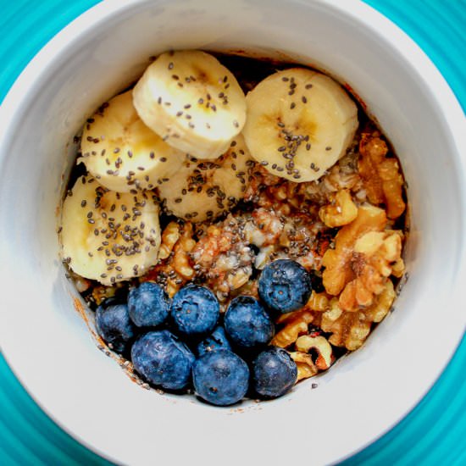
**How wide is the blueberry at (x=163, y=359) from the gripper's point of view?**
1.8 centimetres wide.

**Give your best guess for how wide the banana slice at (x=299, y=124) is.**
Around 3.0 centimetres across.

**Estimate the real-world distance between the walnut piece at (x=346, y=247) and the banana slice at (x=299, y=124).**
That's roughly 3.6 centimetres.

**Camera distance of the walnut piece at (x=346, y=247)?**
That's 27.8 centimetres.

